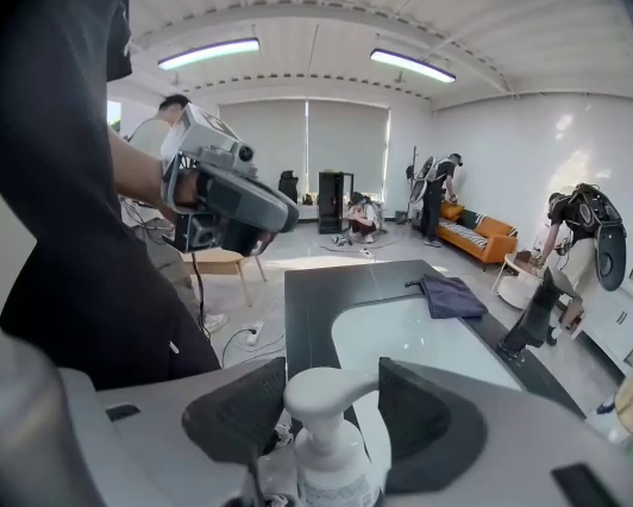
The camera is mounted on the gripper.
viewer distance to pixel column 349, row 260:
220 centimeters
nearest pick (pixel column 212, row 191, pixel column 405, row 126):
Pixel column 212, row 191
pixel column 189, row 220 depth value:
18 centimeters
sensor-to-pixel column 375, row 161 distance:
342 centimeters
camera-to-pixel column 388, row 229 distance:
330 centimeters
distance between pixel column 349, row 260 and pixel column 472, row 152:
300 centimeters
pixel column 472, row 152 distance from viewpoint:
230 centimeters
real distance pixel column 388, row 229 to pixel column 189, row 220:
350 centimeters
